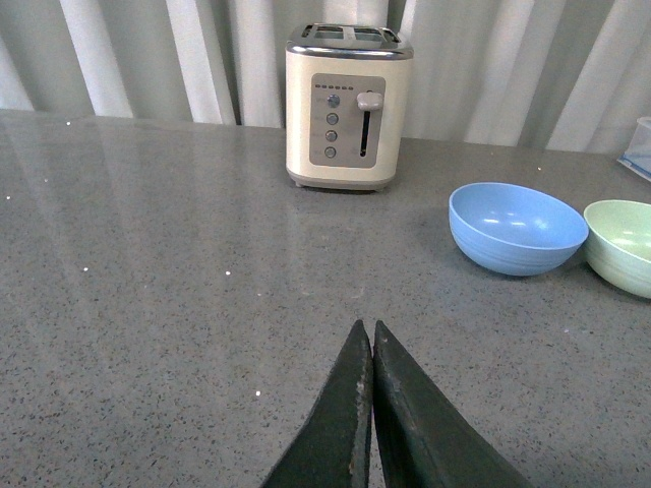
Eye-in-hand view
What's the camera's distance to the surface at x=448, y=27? Seen from the camera, the surface at x=448, y=27 lies at a depth of 64.1 centimeters.
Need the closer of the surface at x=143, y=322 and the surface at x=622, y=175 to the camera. Of the surface at x=622, y=175 and the surface at x=143, y=322, the one nearer the lens is the surface at x=143, y=322.
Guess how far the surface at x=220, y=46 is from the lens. Along the camera's viewing axis, the surface at x=220, y=46 is 71.5 centimeters out.
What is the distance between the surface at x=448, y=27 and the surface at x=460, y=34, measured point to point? The distance from the surface at x=448, y=27 to the surface at x=460, y=34 is 2.6 centimeters.
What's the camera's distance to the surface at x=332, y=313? By my estimate, the surface at x=332, y=313 is 35.8 centimeters from the camera.
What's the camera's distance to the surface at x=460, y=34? Relative to the camera, the surface at x=460, y=34 sits at a depth of 65.1 centimeters.
